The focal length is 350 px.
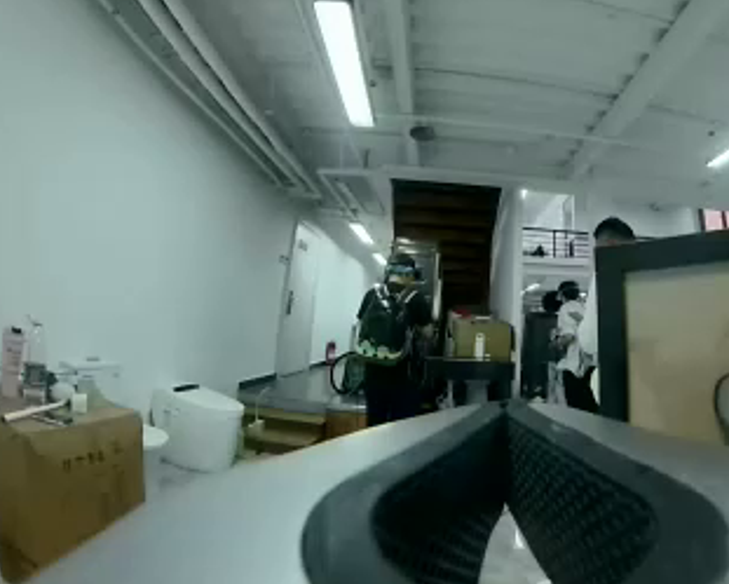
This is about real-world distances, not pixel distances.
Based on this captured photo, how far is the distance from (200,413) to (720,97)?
430.9 cm

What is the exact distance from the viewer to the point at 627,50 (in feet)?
4.750

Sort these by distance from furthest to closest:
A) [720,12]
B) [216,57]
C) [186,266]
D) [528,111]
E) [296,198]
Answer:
[296,198] > [186,266] > [528,111] > [216,57] > [720,12]

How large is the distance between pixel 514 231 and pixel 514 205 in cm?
30.4

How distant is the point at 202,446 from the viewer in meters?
2.394

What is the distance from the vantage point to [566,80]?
74.66 inches

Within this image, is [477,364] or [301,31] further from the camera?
[477,364]

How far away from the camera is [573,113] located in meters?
2.225

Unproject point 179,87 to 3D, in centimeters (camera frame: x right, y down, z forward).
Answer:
(-139.6, -133.7, 231.0)

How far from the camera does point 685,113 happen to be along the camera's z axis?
5.754 ft

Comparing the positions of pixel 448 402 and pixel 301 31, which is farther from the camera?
pixel 448 402

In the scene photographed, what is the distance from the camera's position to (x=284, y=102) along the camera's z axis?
2.883 metres

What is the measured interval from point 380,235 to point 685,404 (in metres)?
5.799

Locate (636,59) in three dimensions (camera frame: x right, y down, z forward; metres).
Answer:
(1.638, -1.488, 1.487)

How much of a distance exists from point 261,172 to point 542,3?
10.129ft

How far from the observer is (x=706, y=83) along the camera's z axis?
1.387 metres

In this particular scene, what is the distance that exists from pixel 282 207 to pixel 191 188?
1647 millimetres

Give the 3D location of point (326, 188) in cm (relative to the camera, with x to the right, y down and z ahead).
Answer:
(-48.9, -122.7, 433.3)

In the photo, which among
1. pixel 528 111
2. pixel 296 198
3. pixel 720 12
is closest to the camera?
pixel 720 12

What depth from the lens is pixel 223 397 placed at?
2.691 m

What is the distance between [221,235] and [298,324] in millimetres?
2190

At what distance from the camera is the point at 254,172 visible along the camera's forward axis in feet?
11.779

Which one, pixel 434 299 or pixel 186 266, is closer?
pixel 186 266
